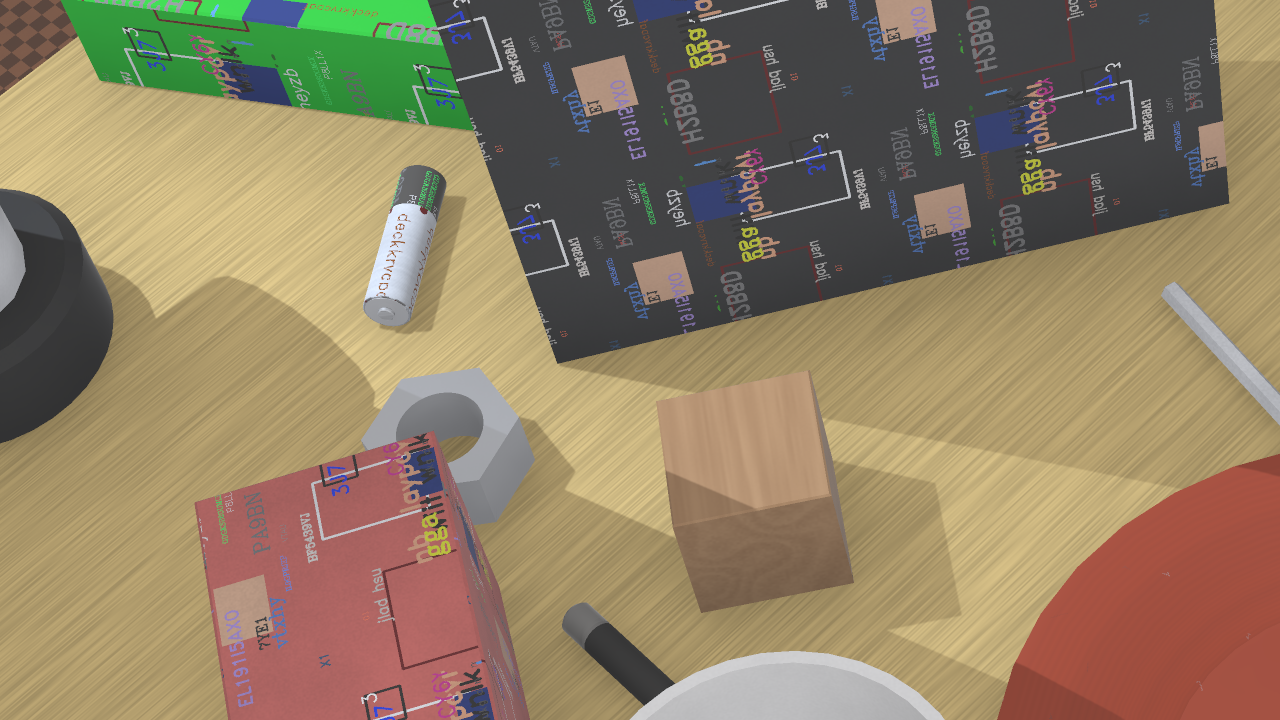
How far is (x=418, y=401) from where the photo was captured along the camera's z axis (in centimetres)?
85.7

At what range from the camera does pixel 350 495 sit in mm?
773

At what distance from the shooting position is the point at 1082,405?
0.837 meters

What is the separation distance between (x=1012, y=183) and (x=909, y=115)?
0.044 metres

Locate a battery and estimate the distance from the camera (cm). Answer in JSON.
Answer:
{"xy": [405, 246], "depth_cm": 90.2}

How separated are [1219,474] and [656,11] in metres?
0.186

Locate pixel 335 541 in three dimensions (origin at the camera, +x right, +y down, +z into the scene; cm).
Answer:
(-7.5, 4.5, 76.6)

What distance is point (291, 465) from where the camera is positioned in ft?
2.882

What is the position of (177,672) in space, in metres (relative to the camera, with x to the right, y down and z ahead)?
(-0.125, 0.085, 0.842)

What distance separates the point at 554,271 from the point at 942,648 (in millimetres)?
150

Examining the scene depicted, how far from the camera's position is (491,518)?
33.47 inches

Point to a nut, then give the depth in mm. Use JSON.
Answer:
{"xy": [461, 416], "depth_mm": 865}

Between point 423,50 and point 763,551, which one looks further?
point 423,50

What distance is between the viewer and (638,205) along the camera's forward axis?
0.834 metres

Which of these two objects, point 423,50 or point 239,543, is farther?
point 423,50

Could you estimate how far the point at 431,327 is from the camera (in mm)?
899

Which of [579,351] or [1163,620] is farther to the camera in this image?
[579,351]

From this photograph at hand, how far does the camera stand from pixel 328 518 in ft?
2.527

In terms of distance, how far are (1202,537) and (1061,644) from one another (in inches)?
1.86
